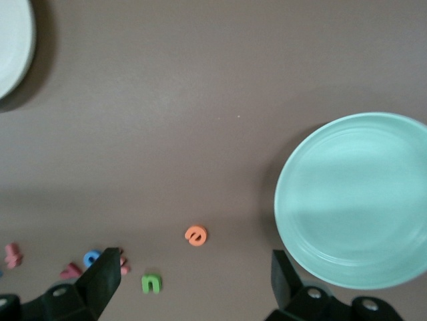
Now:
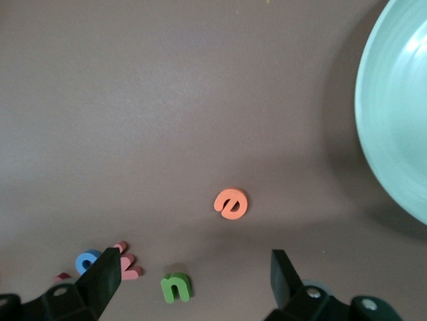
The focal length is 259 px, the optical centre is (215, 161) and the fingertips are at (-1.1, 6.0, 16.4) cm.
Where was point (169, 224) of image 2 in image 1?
[153, 241]
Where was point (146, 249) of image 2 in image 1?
[134, 254]
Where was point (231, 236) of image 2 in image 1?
[193, 256]
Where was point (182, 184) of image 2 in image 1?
[165, 217]
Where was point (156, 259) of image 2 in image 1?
[140, 262]
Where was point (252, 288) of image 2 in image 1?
[202, 290]
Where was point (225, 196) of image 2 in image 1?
[192, 230]
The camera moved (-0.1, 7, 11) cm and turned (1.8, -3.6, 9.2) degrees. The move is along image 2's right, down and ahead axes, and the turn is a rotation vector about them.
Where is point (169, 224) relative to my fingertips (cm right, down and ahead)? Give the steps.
In image 1: (153, 241)
Lens distortion: small
Corrected for the turn = (153, 241) rotated by (-1.8, 3.6, -9.2) degrees = (183, 257)
Shift in y = 257 - 224 = 33 px
Pixels from centre = 257 - 161 = 96 px
Depth = (focal length * move down - pixels from centre * move ahead) / shift = (259 * 7 - 96 * 11) / 33 = (1813 - 1056) / 33 = 757 / 33 = 22.9 cm
Right of the camera = (x - centre x) * depth / focal length = (169 - 215) * 22.9 / 259 = -4.1 cm
Down from the camera = (y - centre y) * depth / focal length = (224 - 161) * 22.9 / 259 = 5.6 cm
From the fingertips = (right, down, depth) - fingertips = (-4.1, 5.6, 22.9) - (-1.1, 6.0, 16.4) = (-3.0, -0.4, 6.5) cm
Would closing now pinch that exact spot? no
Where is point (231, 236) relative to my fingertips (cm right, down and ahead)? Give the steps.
In image 1: (193, 256)
Lens distortion: small
Corrected for the turn = (193, 256) rotated by (-1.8, 3.6, -9.2) degrees = (225, 266)
Shift in y = 266 - 236 = 30 px
Pixels from centre = 266 - 161 = 105 px
Depth = (focal length * move down - pixels from centre * move ahead) / shift = (259 * 7 - 105 * 11) / 30 = (1813 - 1155) / 30 = 658 / 30 = 21.9 cm
Right of the camera = (x - centre x) * depth / focal length = (231 - 215) * 21.9 / 259 = 1.4 cm
Down from the camera = (y - centre y) * depth / focal length = (236 - 161) * 21.9 / 259 = 6.3 cm
From the fingertips = (right, down, depth) - fingertips = (1.4, 6.3, 21.9) - (-1.1, 6.0, 16.4) = (2.5, 0.3, 5.5) cm
Would closing now pinch that exact spot? no
